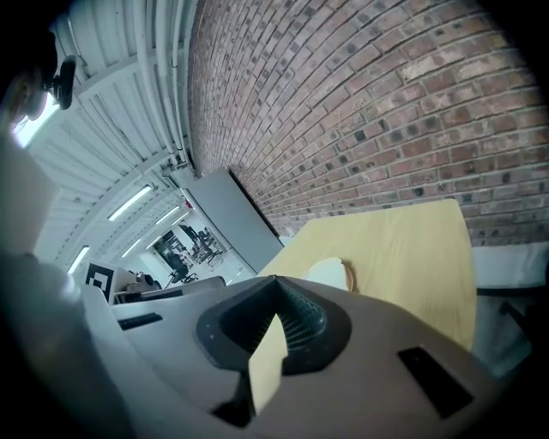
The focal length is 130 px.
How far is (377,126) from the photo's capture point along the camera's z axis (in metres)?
0.357

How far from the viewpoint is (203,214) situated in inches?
53.49

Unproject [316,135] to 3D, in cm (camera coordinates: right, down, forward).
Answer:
(20.1, -40.5, 56.5)

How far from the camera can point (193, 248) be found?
13.774ft

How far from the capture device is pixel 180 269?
12.959 feet

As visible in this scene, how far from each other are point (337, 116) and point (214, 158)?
180.0 cm

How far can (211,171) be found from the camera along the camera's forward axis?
90.26 inches

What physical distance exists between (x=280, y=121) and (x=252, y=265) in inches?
60.44

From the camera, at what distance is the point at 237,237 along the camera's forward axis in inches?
60.15

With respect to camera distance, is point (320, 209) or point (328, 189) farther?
point (320, 209)

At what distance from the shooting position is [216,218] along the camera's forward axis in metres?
1.425

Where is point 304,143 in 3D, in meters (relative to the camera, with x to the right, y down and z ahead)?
(0.161, -0.399, 0.643)

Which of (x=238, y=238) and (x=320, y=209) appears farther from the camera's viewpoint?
(x=238, y=238)

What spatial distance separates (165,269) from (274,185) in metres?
5.343

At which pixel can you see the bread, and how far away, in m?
(329, 271), 0.315 m

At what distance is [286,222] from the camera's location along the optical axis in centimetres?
142.4

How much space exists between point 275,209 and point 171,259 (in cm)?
482.3

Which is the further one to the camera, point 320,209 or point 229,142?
point 229,142
